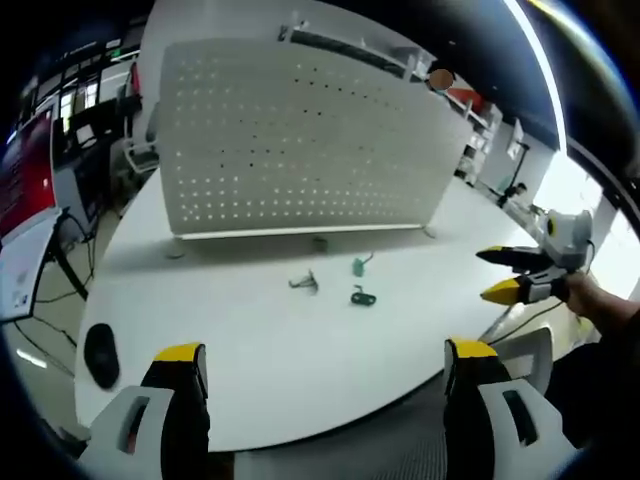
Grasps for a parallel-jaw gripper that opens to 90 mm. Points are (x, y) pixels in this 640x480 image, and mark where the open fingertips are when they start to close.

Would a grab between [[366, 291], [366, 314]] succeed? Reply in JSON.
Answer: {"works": true}

